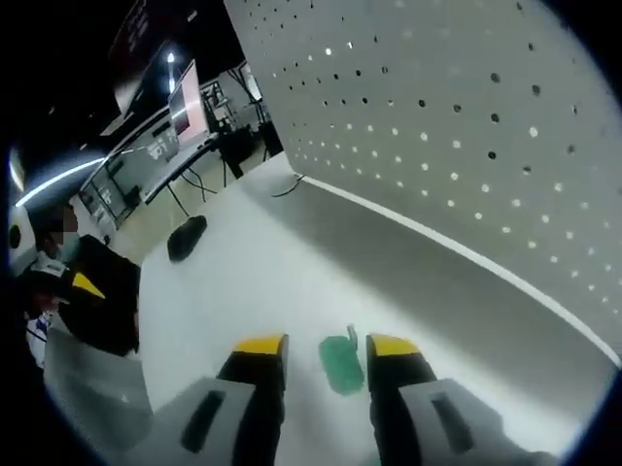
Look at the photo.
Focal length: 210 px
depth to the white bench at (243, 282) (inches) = 9
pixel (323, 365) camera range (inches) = 5
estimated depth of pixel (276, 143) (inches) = 93
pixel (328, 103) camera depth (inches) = 7
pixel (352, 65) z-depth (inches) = 5
